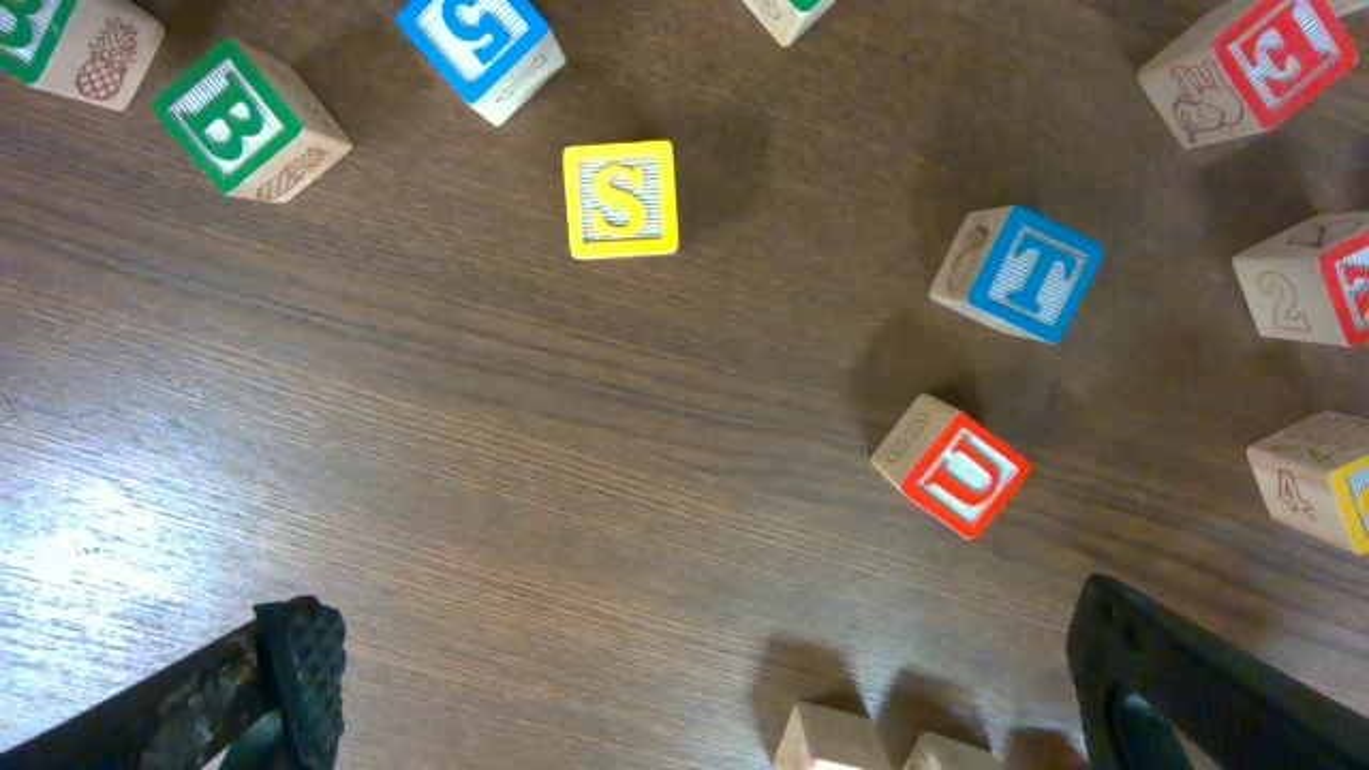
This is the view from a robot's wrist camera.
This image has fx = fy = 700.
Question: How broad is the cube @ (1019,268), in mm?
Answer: About 40 millimeters.

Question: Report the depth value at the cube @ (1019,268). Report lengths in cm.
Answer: It's 19.5 centimeters away.

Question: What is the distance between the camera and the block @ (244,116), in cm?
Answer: About 18.5 centimeters from the camera.

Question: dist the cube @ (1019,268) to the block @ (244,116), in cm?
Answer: The distance is about 21.7 centimeters.

